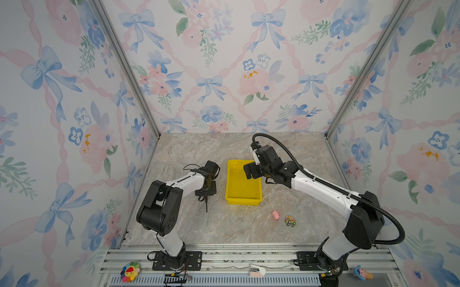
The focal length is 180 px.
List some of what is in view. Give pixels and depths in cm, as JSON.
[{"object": "white pink clip toy", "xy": [255, 271], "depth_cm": 71.7}, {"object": "pink pig toy", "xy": [275, 214], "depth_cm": 86.0}, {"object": "rainbow flower toy", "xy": [131, 270], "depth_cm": 72.0}, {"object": "colourful toy car", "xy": [289, 220], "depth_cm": 84.0}, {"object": "aluminium rail frame", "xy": [222, 265], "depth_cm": 75.4}]
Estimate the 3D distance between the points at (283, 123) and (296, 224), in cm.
64.4
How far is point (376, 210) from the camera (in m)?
0.459
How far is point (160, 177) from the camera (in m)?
1.020
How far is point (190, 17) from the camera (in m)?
0.750
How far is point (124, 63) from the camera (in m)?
0.859
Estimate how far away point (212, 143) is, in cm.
117.8
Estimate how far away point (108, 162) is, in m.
0.771
